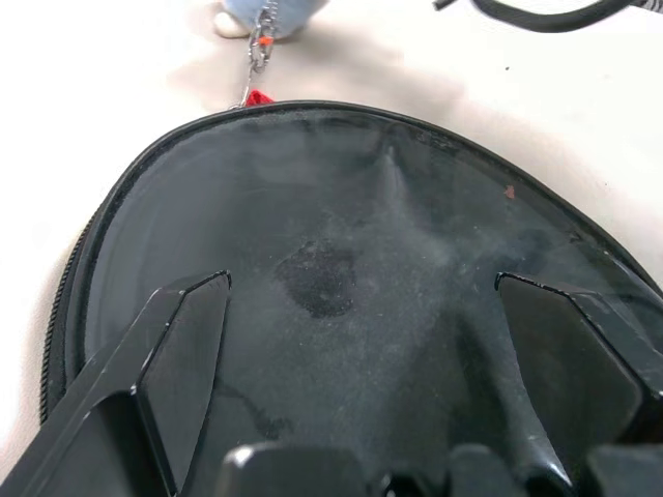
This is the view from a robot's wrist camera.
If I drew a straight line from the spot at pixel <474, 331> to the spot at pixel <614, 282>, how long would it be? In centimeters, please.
7.1 centimeters
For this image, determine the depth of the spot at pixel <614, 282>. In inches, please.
5.8 inches
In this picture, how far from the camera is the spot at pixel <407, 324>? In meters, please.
0.116 meters
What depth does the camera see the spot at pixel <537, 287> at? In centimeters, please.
8.8 centimeters
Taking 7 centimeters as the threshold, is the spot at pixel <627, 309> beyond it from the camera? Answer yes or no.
Yes
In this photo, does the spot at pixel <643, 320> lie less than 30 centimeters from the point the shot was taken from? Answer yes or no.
Yes
